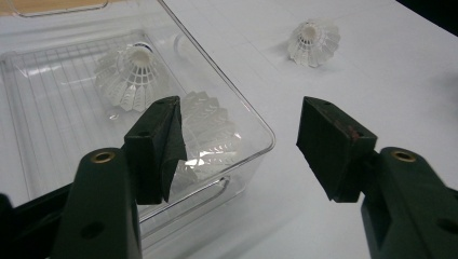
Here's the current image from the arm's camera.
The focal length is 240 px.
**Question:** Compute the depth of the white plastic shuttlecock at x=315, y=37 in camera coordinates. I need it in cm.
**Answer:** Depth: 30.8 cm.

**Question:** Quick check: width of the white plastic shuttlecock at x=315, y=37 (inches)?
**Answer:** Approximately 2.4 in.

